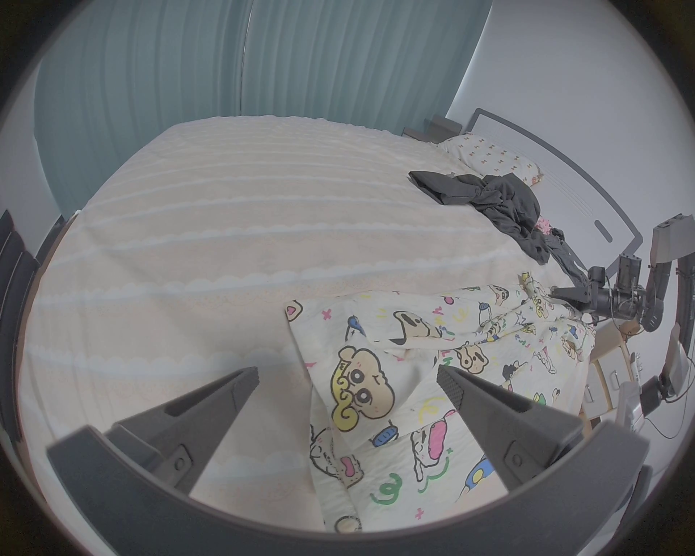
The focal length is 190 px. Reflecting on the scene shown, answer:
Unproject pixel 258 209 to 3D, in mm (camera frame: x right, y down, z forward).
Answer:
(-122, -96, 239)

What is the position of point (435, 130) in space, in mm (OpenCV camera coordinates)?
(806, -1338, 1326)

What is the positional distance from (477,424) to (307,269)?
183mm

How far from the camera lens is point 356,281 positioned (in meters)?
0.199

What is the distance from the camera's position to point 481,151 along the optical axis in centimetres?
94.2

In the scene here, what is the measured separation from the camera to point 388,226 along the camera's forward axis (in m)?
0.280

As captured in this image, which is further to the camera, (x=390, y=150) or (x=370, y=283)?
(x=390, y=150)

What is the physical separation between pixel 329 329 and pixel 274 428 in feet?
0.268

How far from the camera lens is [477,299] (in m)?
0.202

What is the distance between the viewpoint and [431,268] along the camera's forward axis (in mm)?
242

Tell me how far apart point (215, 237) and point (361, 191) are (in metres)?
0.261

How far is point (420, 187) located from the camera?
16.77 inches

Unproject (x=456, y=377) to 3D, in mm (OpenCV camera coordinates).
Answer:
(53, 48, 76)

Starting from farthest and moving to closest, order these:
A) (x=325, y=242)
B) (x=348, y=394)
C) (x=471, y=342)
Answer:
1. (x=325, y=242)
2. (x=471, y=342)
3. (x=348, y=394)

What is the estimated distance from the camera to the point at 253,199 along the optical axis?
0.830 ft

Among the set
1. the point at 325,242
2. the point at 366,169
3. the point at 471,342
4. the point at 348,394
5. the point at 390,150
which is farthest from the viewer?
the point at 390,150

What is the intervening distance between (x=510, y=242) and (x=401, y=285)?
41.4 cm

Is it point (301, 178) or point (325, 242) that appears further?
point (301, 178)

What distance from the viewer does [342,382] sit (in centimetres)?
11.0

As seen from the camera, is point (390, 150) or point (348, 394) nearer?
point (348, 394)

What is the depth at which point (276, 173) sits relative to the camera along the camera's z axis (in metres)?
0.318

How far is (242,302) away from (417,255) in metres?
0.224

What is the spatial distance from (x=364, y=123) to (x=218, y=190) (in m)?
1.423
